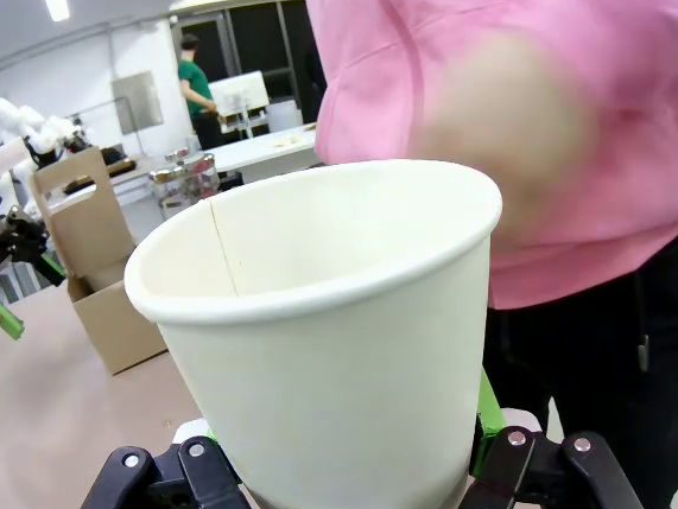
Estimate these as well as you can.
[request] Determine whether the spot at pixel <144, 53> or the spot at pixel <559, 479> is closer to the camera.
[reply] the spot at pixel <559, 479>
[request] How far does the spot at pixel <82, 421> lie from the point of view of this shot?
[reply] approximately 34.2cm
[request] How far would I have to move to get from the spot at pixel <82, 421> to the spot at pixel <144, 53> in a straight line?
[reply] approximately 634.8cm
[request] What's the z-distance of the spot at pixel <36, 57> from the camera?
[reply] approximately 449.8cm
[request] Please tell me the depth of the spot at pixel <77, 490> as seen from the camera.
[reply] approximately 26.4cm
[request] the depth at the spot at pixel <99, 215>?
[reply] approximately 44.4cm
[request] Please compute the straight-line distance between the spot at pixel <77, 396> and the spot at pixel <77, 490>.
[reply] approximately 13.8cm
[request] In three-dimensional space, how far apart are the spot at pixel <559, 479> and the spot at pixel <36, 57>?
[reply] approximately 673.7cm
